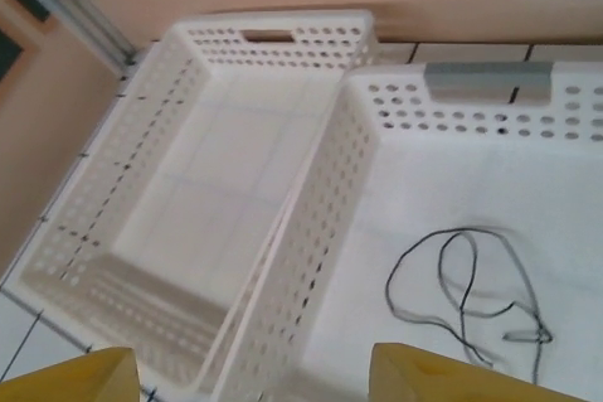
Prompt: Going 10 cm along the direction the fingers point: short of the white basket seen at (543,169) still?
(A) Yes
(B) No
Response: (A)

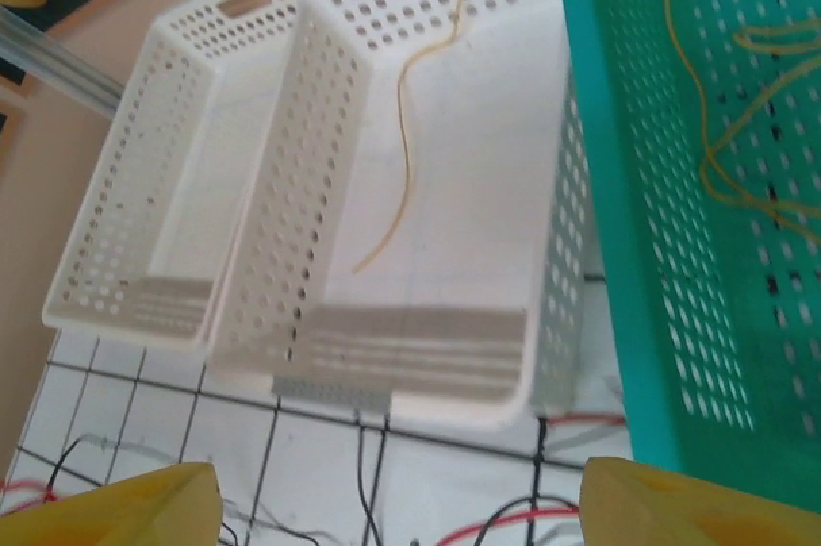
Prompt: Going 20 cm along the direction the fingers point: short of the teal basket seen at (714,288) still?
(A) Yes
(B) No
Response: (B)

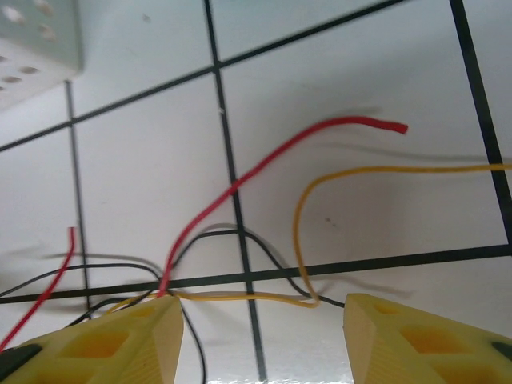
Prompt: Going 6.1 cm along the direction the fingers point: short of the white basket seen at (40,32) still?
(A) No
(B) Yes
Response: (B)

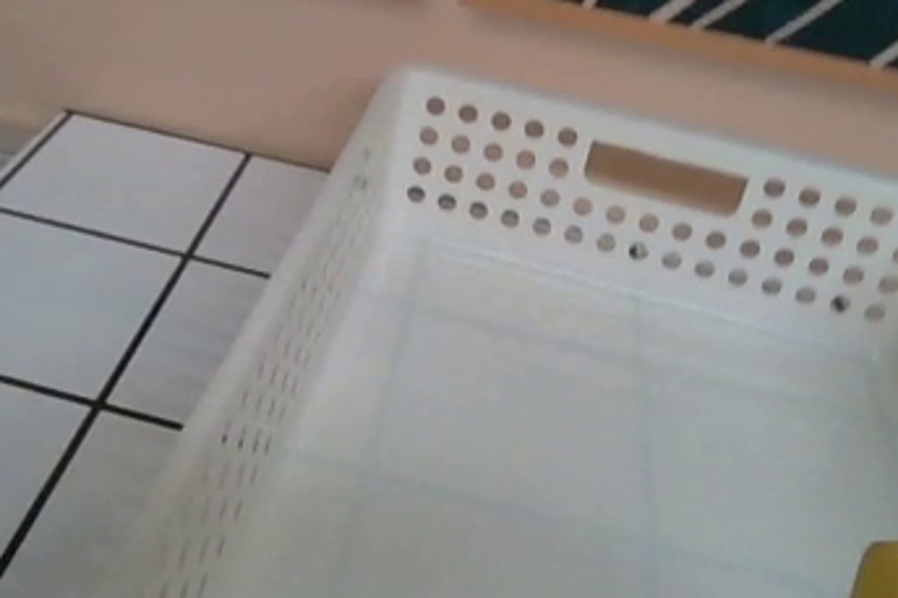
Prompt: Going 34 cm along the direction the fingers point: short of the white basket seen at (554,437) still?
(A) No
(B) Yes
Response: (A)

